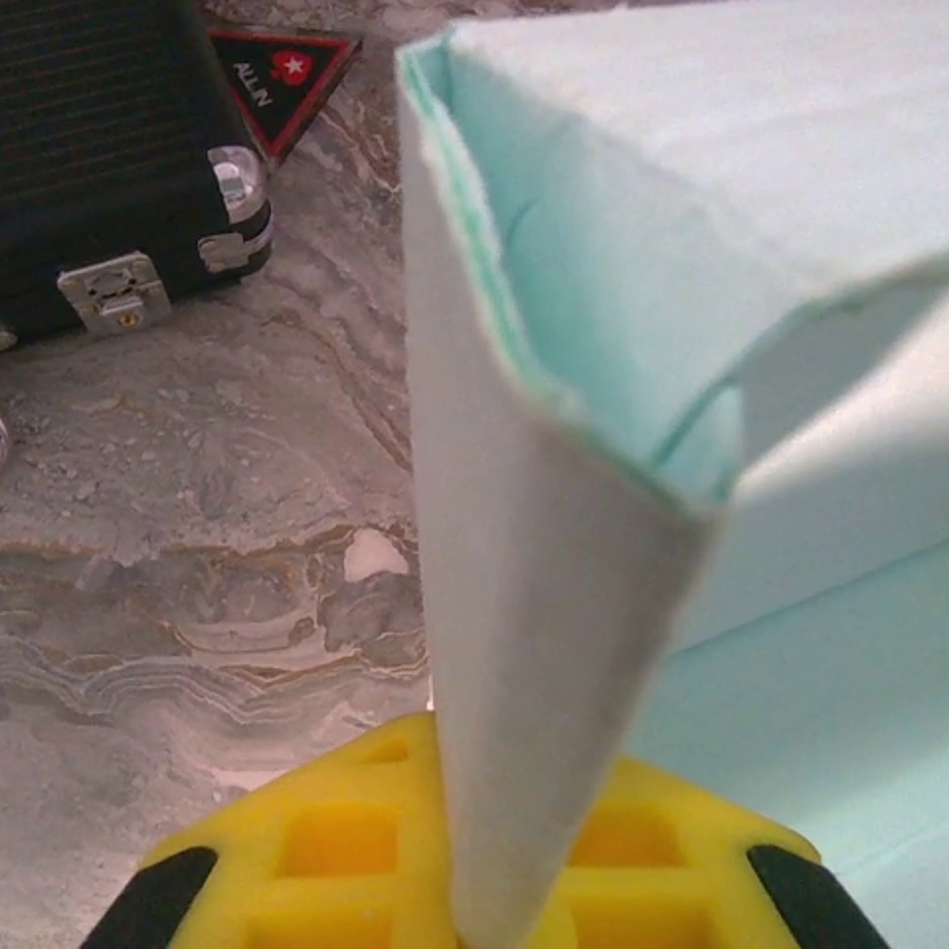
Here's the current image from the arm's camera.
| left-right and up-down from the gripper's centerline to the black case at (4, 139) | Left: 128 mm, up: 64 mm. |
| side shift to align with the red star badge at (285, 74) | Left: 73 mm. |
| fingertip approach distance the black case at (4, 139) | 157 mm. |
